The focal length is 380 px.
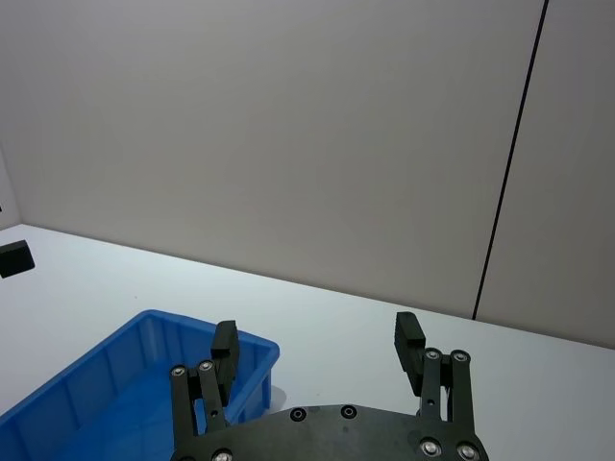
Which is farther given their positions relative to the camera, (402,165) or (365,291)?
(365,291)

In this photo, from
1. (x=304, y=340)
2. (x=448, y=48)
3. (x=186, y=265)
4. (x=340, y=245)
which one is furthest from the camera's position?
(x=186, y=265)

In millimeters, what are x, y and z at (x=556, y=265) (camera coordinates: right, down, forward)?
(332, 46, 497)

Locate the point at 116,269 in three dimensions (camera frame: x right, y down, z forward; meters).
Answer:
(-0.343, 0.070, 0.681)

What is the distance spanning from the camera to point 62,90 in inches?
27.51

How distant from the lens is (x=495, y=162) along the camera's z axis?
0.482 meters

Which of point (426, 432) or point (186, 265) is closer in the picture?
point (426, 432)

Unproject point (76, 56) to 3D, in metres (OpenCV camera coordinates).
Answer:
(-0.404, -0.308, 0.659)

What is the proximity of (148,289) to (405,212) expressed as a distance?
0.431 metres

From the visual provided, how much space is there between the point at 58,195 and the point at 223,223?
41.6cm

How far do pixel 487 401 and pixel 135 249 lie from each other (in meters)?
0.665

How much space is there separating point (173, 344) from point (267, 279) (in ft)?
0.782

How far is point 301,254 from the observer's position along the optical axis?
0.641 metres

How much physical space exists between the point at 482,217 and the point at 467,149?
0.095 meters

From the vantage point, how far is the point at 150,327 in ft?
1.457

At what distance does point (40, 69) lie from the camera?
700 millimetres

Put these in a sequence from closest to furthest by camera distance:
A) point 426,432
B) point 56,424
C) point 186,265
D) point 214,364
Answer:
point 426,432, point 214,364, point 56,424, point 186,265

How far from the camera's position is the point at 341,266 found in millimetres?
620

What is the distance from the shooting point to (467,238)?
0.528 m

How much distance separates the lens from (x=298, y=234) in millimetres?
630

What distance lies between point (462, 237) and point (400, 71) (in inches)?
9.50

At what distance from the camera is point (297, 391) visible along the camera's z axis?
43.5 cm

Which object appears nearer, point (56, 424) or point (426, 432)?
point (426, 432)
